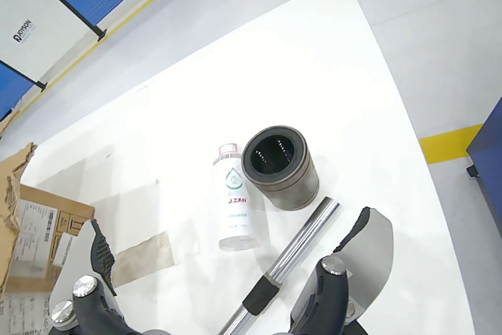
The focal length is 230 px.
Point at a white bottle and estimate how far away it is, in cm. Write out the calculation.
Location: (237, 236)
Endpoints: (217, 201), (248, 194)
Size in the image = sqrt((248 - 217)^2 + (201 - 194)^2) = 32 px
True size: about 3.1 cm
Depth = focal length * true size / size in the image = 230 * 3.1 / 32 = 22.3 cm
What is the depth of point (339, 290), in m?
0.074
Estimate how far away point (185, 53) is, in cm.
164.8
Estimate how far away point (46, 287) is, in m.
0.301
